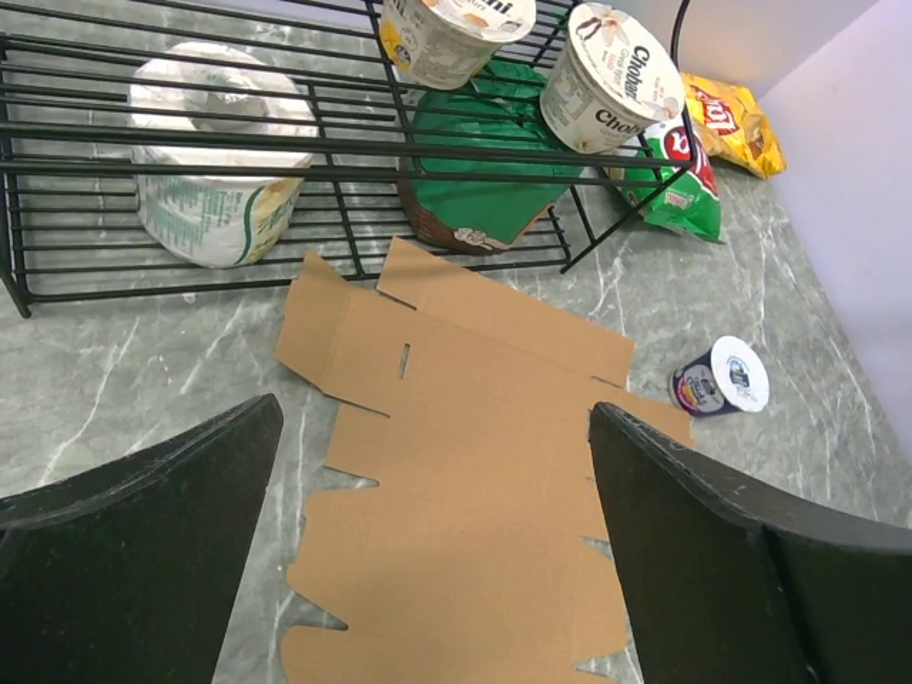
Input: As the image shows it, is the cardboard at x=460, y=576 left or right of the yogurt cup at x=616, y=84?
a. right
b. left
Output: b. left
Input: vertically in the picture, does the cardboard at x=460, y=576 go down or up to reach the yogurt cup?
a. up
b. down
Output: a. up
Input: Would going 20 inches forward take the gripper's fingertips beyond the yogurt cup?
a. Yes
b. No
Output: a. Yes
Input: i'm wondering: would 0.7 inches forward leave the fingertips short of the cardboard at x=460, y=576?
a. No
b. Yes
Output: b. Yes
